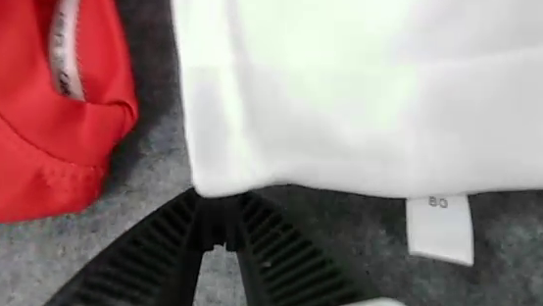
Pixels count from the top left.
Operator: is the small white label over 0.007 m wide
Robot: yes
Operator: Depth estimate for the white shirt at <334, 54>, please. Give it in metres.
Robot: 0.126
